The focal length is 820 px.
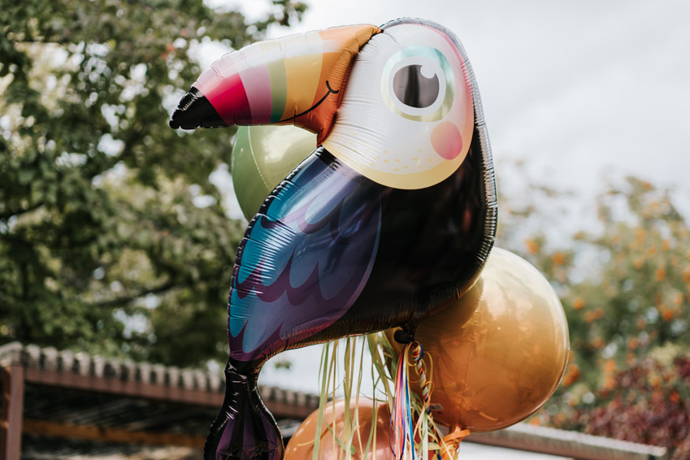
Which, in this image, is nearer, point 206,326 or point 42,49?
point 206,326

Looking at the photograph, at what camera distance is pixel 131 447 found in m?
5.72

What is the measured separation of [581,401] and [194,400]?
19.4ft

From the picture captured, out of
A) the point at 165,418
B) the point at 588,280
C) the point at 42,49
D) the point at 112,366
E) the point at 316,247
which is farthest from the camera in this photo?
the point at 588,280

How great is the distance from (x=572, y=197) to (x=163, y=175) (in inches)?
285

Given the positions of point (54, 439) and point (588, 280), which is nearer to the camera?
point (54, 439)

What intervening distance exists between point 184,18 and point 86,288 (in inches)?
166

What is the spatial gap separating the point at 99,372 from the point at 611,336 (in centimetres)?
738

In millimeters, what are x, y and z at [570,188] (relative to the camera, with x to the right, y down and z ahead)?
(3487, -648, 12603)

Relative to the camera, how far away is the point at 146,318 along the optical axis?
767 centimetres

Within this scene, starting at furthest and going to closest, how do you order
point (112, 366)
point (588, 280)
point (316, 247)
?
1. point (588, 280)
2. point (112, 366)
3. point (316, 247)

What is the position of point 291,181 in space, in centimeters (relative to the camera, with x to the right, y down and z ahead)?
(-11, -10, 162)

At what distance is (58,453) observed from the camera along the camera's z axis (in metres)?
5.99

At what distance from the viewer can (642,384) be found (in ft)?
25.4

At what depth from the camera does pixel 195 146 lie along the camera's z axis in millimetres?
6080

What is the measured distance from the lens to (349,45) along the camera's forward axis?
65.5 inches

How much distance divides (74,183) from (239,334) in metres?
3.89

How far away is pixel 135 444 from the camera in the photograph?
5.44 m

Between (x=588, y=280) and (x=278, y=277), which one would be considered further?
(x=588, y=280)

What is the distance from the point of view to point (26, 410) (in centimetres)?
451

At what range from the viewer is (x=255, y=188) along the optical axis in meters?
2.07

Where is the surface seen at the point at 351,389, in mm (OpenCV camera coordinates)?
(15, 360, 1838)

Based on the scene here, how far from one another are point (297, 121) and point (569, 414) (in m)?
8.09
